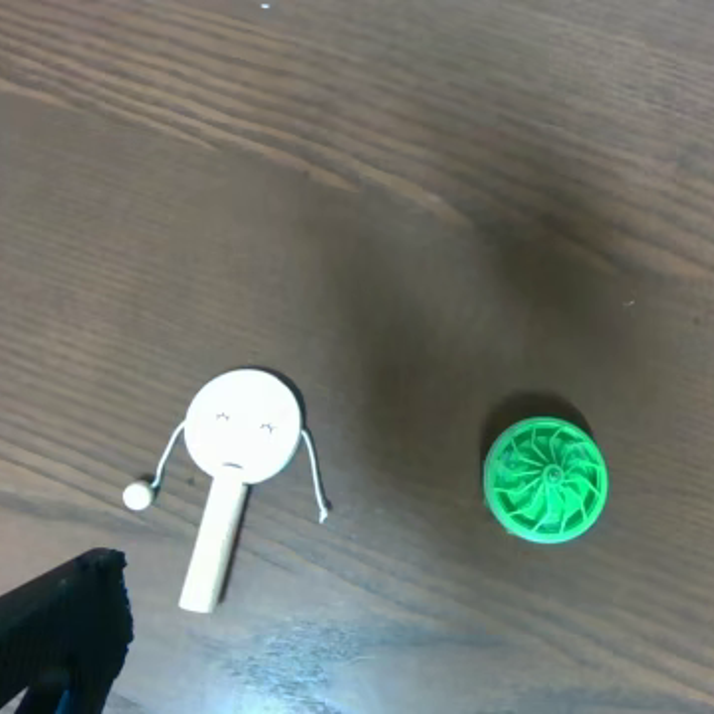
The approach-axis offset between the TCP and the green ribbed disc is 14.9 centimeters.
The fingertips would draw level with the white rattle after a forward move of 16.8 centimeters.
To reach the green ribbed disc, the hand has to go right.
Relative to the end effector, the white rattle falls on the left.
